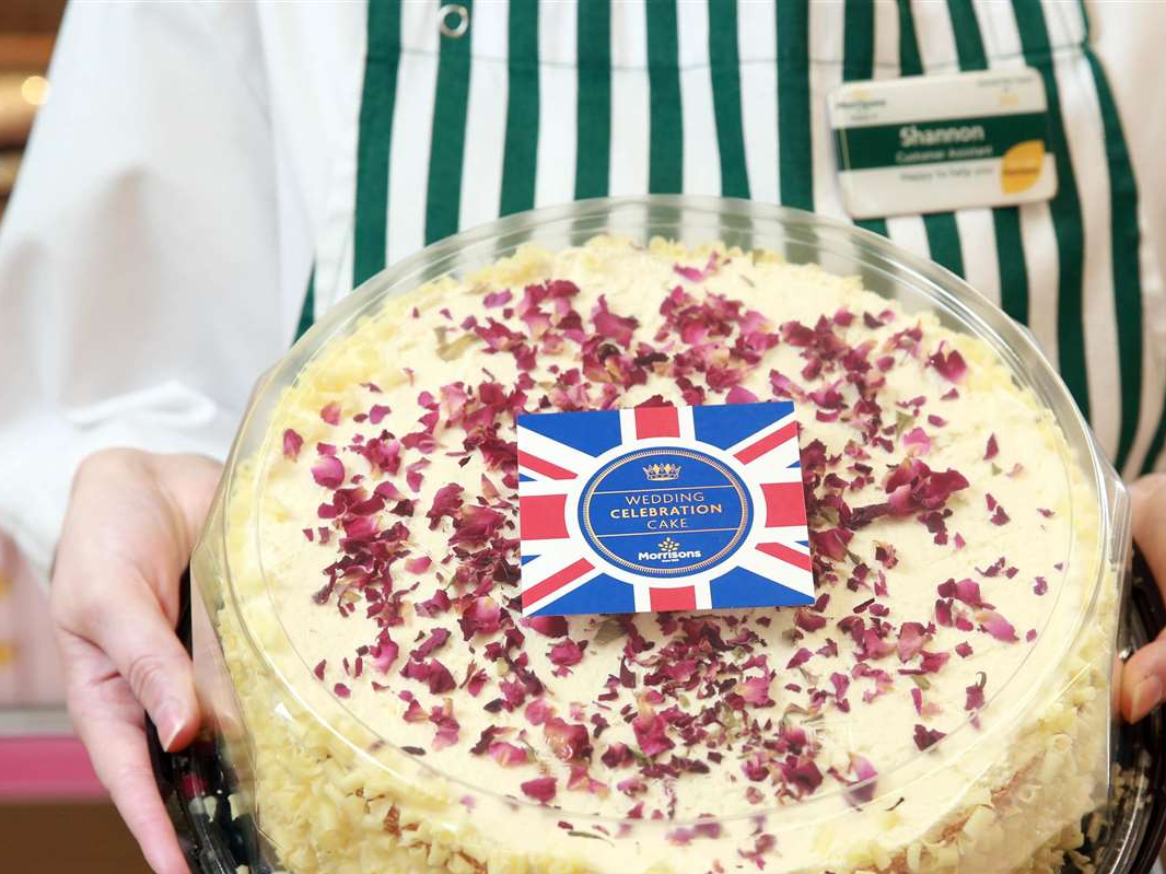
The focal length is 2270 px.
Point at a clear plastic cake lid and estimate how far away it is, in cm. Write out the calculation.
Position in the image: (663, 663)
Edges: (164, 779), (1126, 575)
Size in pixels = sqrt((1126 - 164)^2 + (779 - 575)^2) = 983 px
Actual size ≈ 29.7 cm
Depth = focal length * actual size / size in pixels = 2270 * 29.7 / 983 = 68.6 cm
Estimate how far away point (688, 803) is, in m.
0.654
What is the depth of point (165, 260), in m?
0.852
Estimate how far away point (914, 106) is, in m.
0.809
